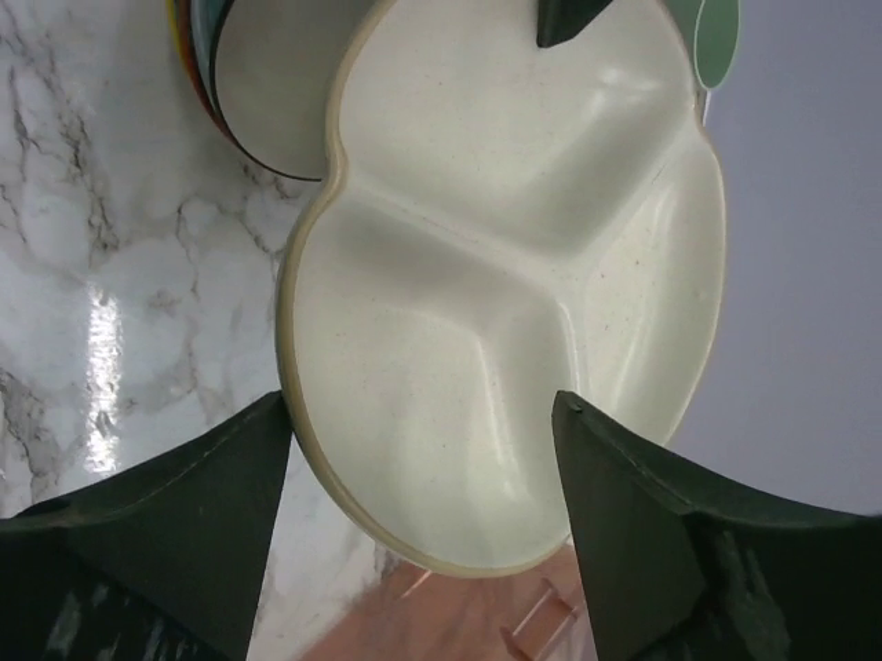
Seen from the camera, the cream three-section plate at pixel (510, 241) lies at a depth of 183 mm.
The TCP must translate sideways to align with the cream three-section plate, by 29 mm right.
